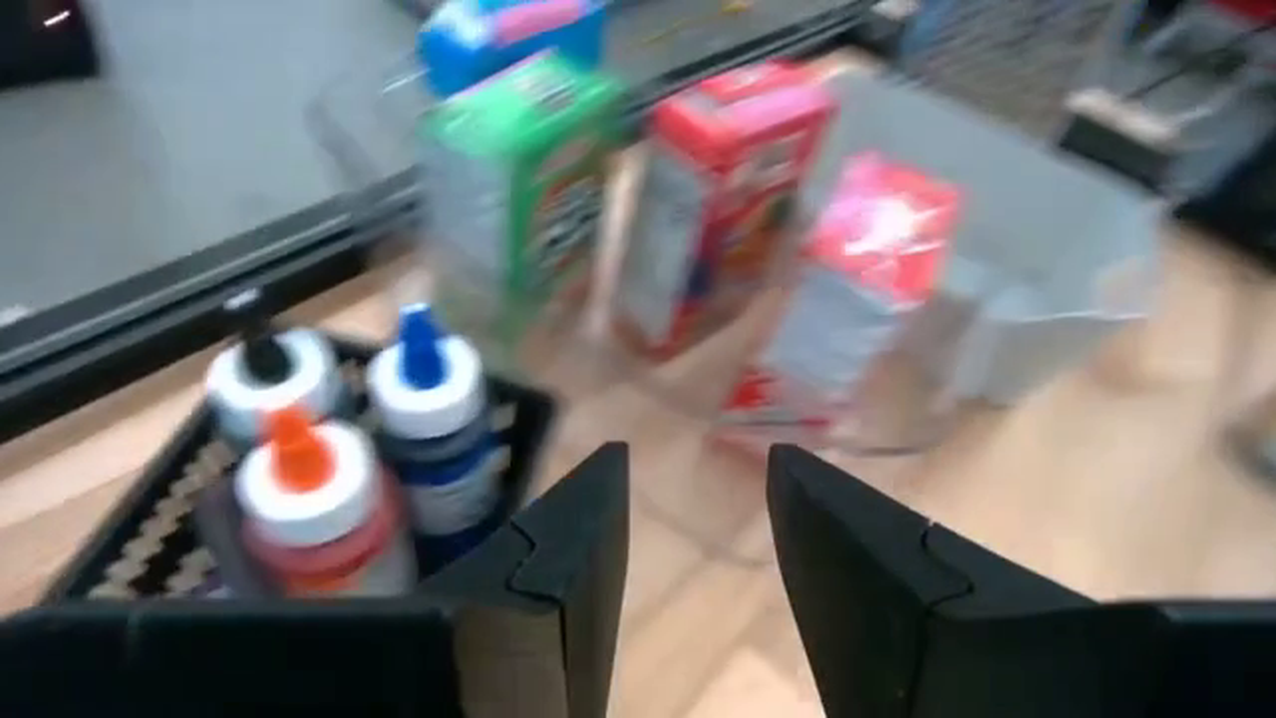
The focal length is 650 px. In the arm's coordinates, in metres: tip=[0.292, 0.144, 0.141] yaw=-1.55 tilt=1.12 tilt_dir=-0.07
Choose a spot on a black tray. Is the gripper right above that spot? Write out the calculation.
Black tray: at (140, 523)
Where the gripper would land: below the image
Gap right in the image ~ -0.140 m
Gap up in the image ~ 0.033 m
Image right, in the arm's axes = (cos(yaw), sin(yaw)) = (cos(-1.55), sin(-1.55)) = (0.021, -1.000)
Image up, in the arm's axes = (-sin(yaw), cos(yaw)) = (1.000, 0.021)
Move = gap right * image right + gap up * image up = -0.140 * (0.021, -1.000) + 0.033 * (1.000, 0.021) = (0.030, 0.141) m
Target = tip + move = (0.292, 0.144) + (0.030, 0.141) = (0.322, 0.285) m
Length of the move = sqrt(0.030**2 + 0.141**2) = 0.144 m
Lined up (within 0.02 m)? 0.144 >= 0.02, so no
